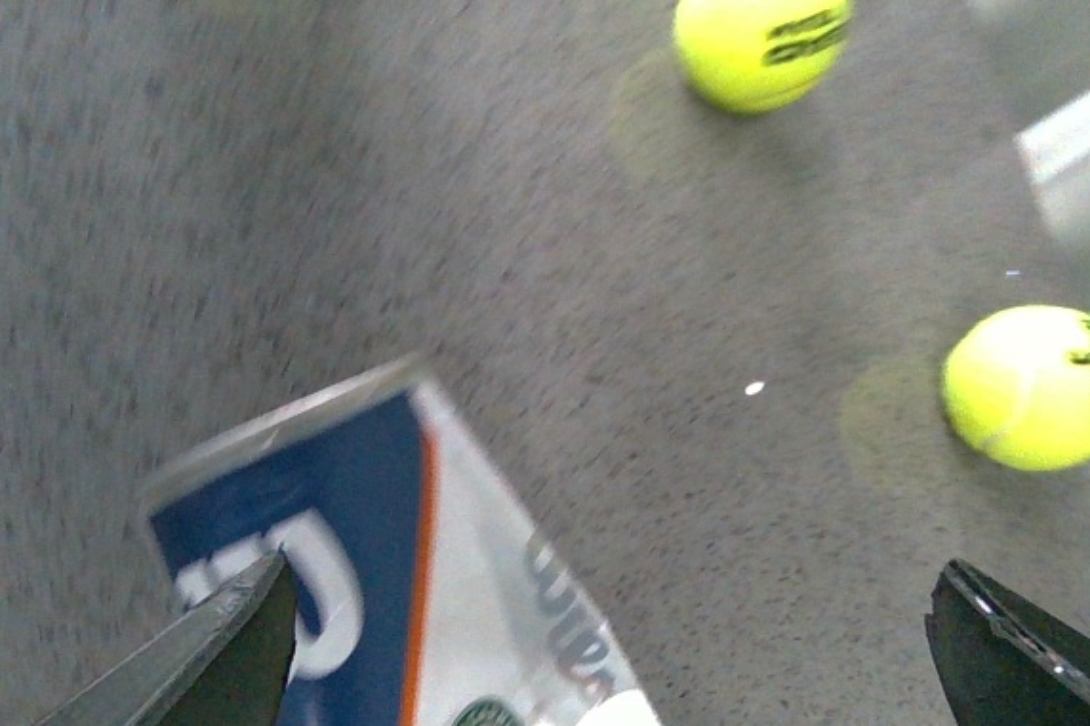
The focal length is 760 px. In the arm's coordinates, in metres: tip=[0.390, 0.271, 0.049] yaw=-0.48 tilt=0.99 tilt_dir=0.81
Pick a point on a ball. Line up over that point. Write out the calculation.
Ball: pixel (1041, 383)
Spot straight below the gripper: (373, 661)
Gap right in the image ≈ 0.235 m
Gap up in the image ≈ 0.109 m
Image right, in the arm's axes = (cos(yaw), sin(yaw)) = (cos(-0.48), sin(-0.48)) = (0.887, -0.462)
Image up, in the arm's axes = (-sin(yaw), cos(yaw)) = (0.462, 0.887)
Move = gap right · image right + gap up · image up = 0.235 · (0.887, -0.462) + 0.109 · (0.462, 0.887) = (0.259, -0.012) m
Goal = tip + move = (0.390, 0.271) + (0.259, -0.012) = (0.649, 0.259) m
Distance to move = √(0.259² + (-0.012)²) = 0.259 m
Lined up before the move (within 0.02 m)? 0.259 ≥ 0.02, so no
